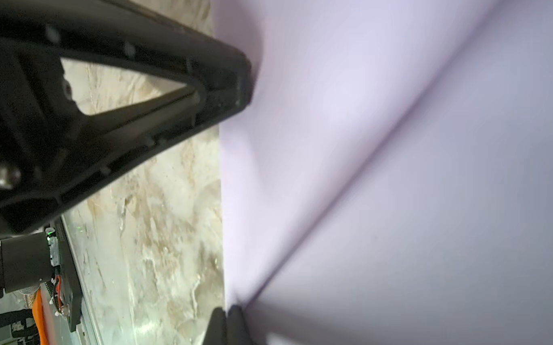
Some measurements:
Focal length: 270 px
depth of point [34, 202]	66 mm
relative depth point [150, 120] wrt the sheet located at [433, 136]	22 mm
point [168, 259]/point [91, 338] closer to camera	point [168, 259]
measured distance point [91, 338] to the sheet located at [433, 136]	343 mm
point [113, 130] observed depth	77 mm
